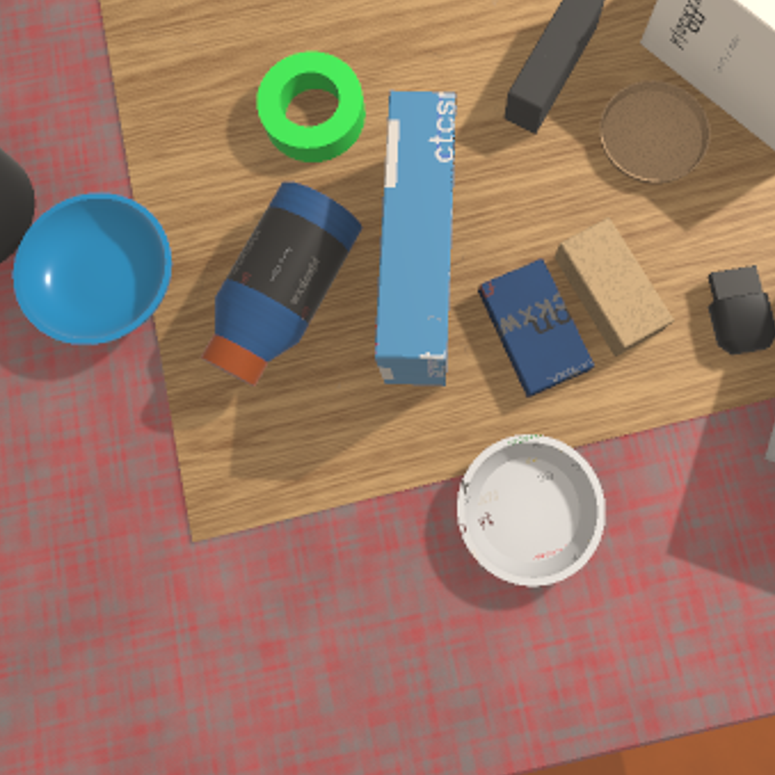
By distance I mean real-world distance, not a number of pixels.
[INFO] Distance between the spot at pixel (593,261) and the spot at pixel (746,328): 0.083 metres
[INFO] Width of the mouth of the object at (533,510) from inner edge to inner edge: 0.063 metres
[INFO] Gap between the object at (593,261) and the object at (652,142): 0.033 metres
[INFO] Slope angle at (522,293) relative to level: 0°
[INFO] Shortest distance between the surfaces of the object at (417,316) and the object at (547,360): 0.015 metres
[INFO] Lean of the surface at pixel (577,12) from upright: 89°
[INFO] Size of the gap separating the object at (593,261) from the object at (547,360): 0.009 metres
